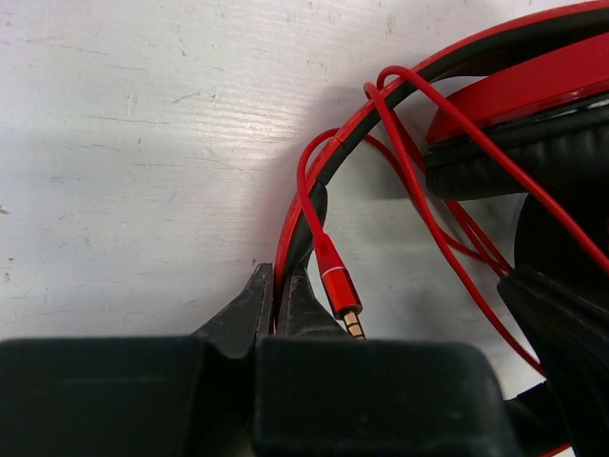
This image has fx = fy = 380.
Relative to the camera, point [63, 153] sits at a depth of 136 millimetres.
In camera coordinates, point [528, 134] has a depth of 116 millimetres.
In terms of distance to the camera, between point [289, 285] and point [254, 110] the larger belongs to point [254, 110].
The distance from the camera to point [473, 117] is 123 millimetres.
